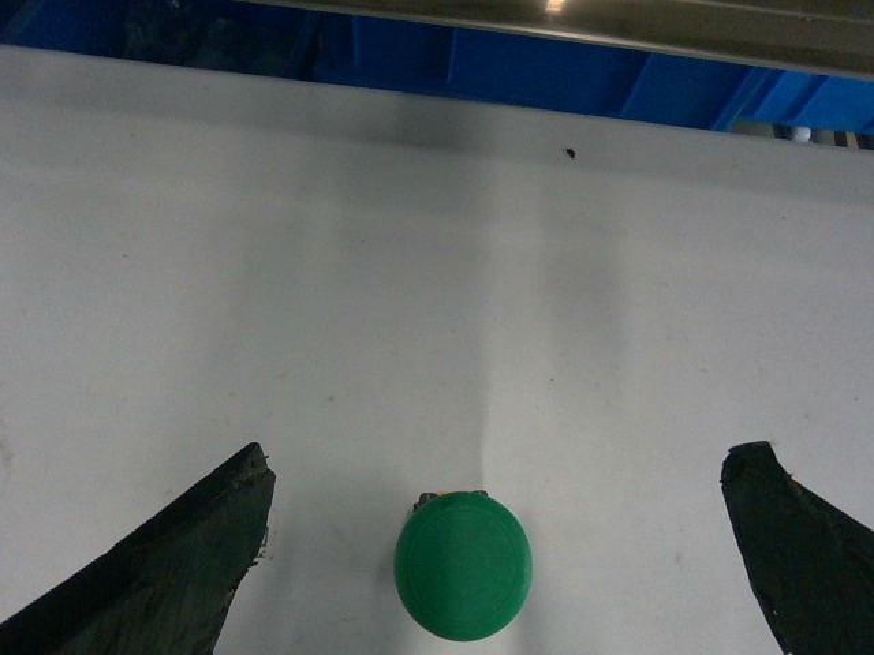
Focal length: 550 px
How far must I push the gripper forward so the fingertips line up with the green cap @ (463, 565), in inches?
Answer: about 0.7 inches
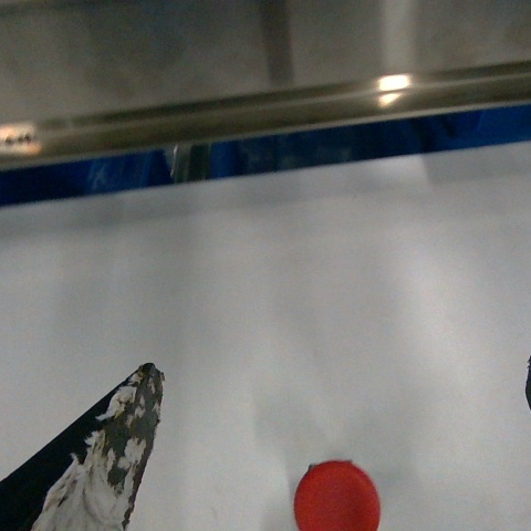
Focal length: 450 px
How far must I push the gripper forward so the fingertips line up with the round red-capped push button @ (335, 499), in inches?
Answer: about 1.6 inches
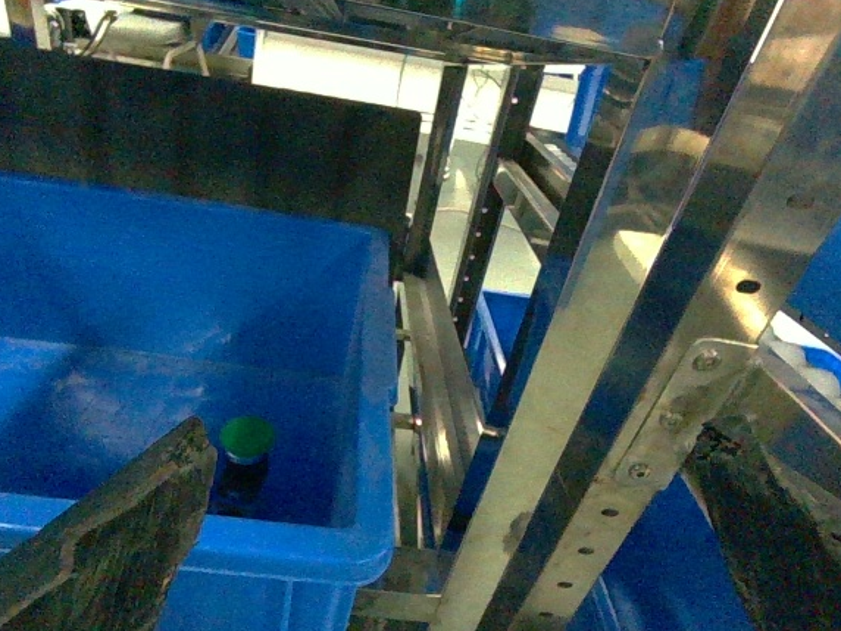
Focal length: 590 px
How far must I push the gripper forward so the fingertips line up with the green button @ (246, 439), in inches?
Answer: about 9.0 inches
